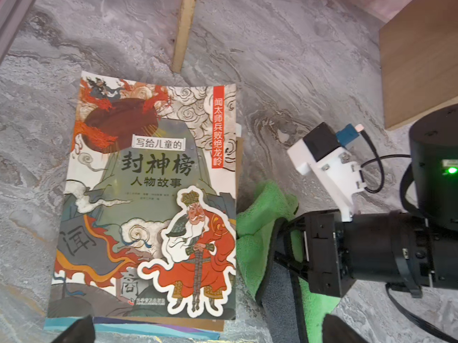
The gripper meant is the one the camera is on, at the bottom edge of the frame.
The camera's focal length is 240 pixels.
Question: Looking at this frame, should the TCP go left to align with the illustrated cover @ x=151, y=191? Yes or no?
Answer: Yes

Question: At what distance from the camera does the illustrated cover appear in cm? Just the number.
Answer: 24.4

